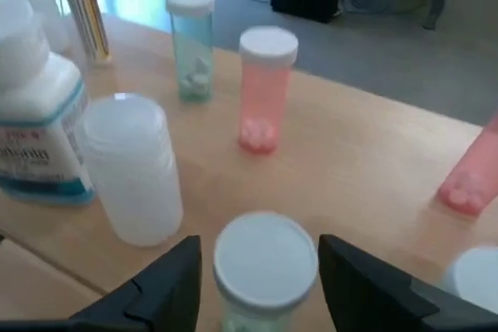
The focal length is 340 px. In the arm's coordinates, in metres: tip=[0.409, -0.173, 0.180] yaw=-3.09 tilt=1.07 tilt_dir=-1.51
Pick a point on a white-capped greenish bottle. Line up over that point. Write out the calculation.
White-capped greenish bottle: at (265, 285)
Where the gripper would land: (266, 248)
Error right in the picture ~ -0.002 m
Error up in the picture ~ -0.021 m
Picture right, in the arm's axes = (cos(yaw), sin(yaw)) = (cos(-3.09), sin(-3.09)) = (-0.999, -0.052)
Picture up, in the arm's axes = (-sin(yaw), cos(yaw)) = (0.052, -0.999)
Move = error right * picture right + error up * picture up = -0.002 * (-0.999, -0.052) + (-0.021) * (0.052, -0.999) = (0.001, 0.021) m
Target = tip + move = (0.409, -0.173) + (0.001, 0.021) = (0.410, -0.152) m
Distance to move = sqrt(0.001**2 + 0.021**2) = 0.021 m
Lined up to begin with (within 0.02 m)? 0.021 >= 0.02, so no
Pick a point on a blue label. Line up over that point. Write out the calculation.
Blue label: at (0, 116)
Where the gripper would land: (266, 248)
Error right in the picture ~ -0.096 m
Error up in the picture ~ 0.044 m
Picture right, in the arm's axes = (cos(yaw), sin(yaw)) = (cos(-3.09), sin(-3.09)) = (-0.999, -0.052)
Picture up, in the arm's axes = (-sin(yaw), cos(yaw)) = (0.052, -0.999)
Move = error right * picture right + error up * picture up = -0.096 * (-0.999, -0.052) + 0.044 * (0.052, -0.999) = (0.098, -0.039) m
Target = tip + move = (0.409, -0.173) + (0.098, -0.039) = (0.507, -0.212) m
Distance to move = sqrt(0.098**2 + (-0.039)**2) = 0.105 m
Lined up to begin with (within 0.02 m)? 0.105 >= 0.02, so no
